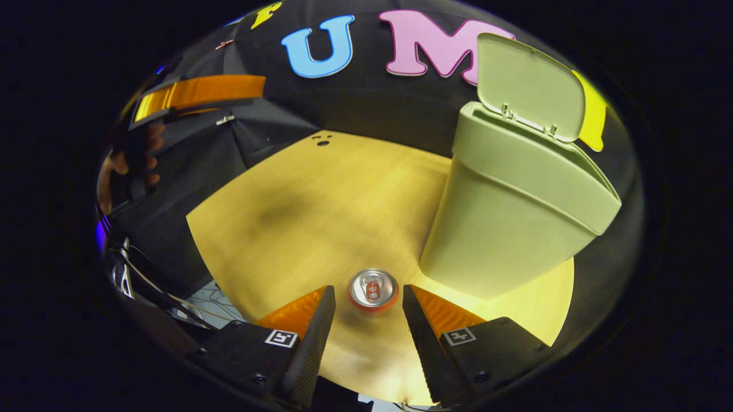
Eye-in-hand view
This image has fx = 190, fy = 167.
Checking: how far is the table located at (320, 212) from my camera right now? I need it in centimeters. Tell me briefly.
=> Close to 39.8 centimetres.
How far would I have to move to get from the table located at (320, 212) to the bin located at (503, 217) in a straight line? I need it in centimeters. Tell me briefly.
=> Close to 34.7 centimetres.
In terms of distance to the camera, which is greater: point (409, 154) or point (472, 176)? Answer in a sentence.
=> Point (409, 154) lies farther out.
